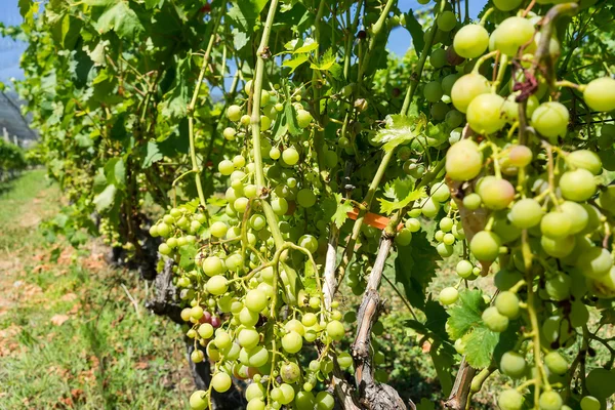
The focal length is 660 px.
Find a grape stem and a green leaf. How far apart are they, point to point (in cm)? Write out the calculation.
Grape stem: pixel (192, 110), depth: about 58.8 cm
Green leaf: pixel (416, 268), depth: about 52.7 cm
Gap in the image plane: about 23.4 cm
Depth gap = 58.8 - 52.7 = 6.1 cm
Distance = sqrt(gap in the image plane^2 + depth gap^2) = sqrt(23.4^2 + 6.1^2) = 24.2 cm
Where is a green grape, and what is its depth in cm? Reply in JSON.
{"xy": [513, 35], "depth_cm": 28.5}
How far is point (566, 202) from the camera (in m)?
0.28
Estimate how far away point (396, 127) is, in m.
0.41
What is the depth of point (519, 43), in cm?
28.5
